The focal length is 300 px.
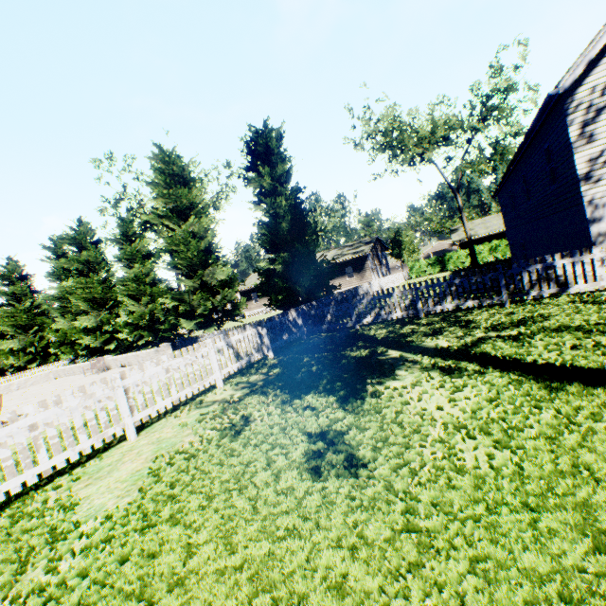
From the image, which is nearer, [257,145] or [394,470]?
[394,470]

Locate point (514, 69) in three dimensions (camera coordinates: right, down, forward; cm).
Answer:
(1808, -1994, 2589)

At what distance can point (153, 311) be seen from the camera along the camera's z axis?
75.2 feet

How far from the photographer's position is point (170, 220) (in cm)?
1983

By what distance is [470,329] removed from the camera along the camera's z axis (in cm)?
805

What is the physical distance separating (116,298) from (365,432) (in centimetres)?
2673

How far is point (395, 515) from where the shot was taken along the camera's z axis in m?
2.64

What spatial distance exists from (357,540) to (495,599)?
970 millimetres

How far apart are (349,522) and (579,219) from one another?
1228cm

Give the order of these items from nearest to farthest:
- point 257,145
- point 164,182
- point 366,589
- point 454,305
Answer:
1. point 366,589
2. point 454,305
3. point 257,145
4. point 164,182

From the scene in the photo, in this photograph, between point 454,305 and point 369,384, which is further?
point 454,305

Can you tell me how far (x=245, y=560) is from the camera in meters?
2.56

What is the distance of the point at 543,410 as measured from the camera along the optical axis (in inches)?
146

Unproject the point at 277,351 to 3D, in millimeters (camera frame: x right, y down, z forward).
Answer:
(-977, 1899, 11797)

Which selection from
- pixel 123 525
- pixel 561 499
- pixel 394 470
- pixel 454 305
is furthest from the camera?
pixel 454 305

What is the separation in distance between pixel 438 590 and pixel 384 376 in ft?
14.3

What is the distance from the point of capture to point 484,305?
10.6 meters

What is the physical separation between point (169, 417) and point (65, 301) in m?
26.4

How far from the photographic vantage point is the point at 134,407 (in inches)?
258

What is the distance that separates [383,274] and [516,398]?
3792cm

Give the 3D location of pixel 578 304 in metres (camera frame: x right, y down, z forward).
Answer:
(6.93, 0.04, 7.63)

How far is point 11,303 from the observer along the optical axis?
29.5m
